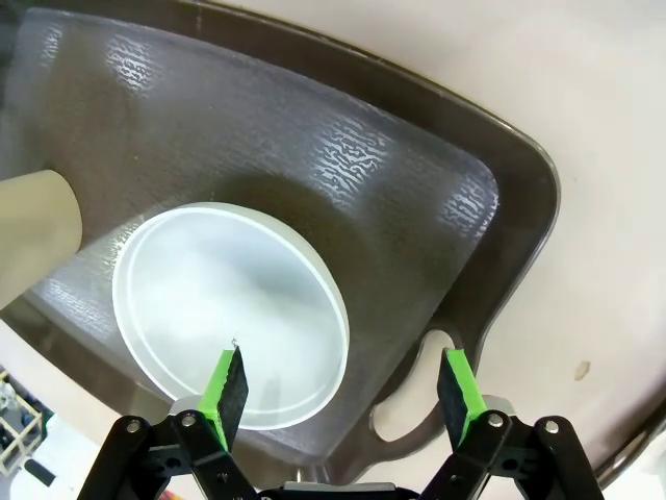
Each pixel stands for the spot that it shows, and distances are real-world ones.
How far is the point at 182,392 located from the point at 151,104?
156mm

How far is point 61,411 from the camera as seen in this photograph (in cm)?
33.4

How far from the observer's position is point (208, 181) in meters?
0.189

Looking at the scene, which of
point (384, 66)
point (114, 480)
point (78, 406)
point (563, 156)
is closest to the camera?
point (114, 480)

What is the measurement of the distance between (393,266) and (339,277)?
2.9cm

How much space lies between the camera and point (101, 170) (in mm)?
197

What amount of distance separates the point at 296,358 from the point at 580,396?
189 mm

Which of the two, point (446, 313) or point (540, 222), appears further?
point (446, 313)

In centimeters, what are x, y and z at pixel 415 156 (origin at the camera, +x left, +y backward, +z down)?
(-3.6, -16.8, -4.7)

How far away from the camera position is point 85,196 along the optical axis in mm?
207

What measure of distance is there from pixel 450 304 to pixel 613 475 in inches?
7.91

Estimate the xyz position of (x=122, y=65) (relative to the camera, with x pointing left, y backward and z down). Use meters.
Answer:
(0.123, -0.171, -0.110)

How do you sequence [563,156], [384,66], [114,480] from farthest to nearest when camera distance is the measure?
[563,156]
[384,66]
[114,480]

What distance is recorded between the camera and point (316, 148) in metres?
0.174

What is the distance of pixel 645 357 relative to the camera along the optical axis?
186 mm

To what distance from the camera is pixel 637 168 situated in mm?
149

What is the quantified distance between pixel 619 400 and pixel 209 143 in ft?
1.019

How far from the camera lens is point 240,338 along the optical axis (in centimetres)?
19.6

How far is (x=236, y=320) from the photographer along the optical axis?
19.4 cm

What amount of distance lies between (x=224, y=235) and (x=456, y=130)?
116 mm

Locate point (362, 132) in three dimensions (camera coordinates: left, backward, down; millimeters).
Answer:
(-11, -169, -58)

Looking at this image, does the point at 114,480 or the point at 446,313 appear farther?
the point at 446,313
